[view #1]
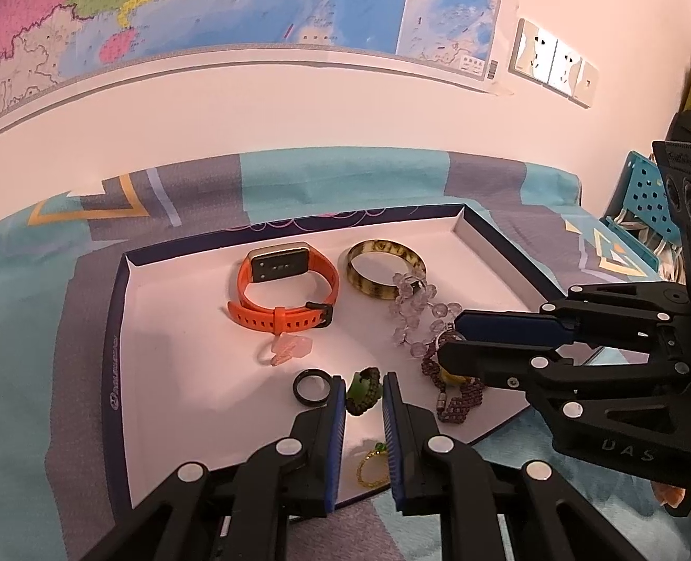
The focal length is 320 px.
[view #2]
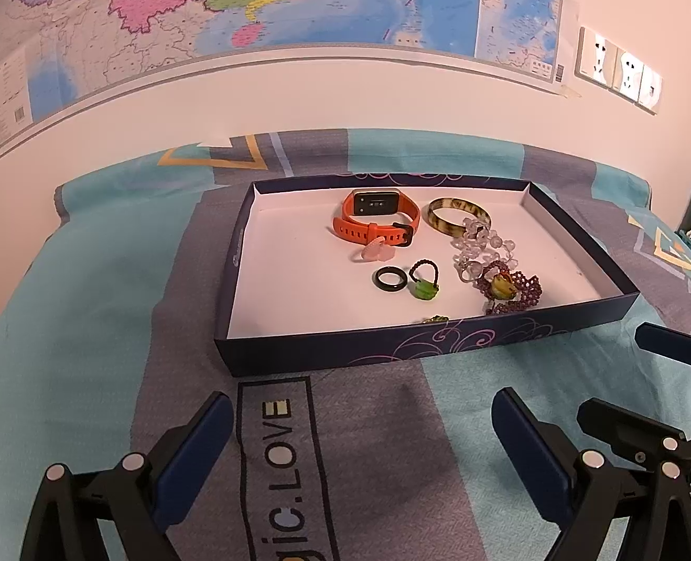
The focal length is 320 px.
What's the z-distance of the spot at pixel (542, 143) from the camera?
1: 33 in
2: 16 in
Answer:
2
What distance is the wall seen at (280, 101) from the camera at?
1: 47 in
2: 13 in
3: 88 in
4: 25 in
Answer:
2
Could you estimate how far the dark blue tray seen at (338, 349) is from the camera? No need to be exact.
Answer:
6 in
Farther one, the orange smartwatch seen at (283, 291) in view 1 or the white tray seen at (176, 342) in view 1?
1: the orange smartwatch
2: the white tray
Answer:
1
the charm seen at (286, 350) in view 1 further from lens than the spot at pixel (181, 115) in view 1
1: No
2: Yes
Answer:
1
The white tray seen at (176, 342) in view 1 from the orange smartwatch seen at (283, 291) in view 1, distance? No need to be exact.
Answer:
3 in
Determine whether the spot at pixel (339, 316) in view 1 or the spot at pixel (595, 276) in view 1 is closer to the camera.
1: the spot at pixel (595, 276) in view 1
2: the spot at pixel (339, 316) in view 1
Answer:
2
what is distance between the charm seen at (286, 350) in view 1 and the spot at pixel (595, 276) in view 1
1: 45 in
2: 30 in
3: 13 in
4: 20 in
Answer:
3
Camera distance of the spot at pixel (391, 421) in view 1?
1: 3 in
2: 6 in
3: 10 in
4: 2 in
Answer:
1
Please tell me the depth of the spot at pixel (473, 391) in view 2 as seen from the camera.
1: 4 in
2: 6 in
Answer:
2
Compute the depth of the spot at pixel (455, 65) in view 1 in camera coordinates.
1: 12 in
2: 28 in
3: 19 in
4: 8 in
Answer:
1
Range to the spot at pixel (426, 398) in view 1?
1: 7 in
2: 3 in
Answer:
1
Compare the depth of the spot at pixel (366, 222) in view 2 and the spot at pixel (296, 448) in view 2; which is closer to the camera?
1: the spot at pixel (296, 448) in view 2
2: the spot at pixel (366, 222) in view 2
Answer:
1
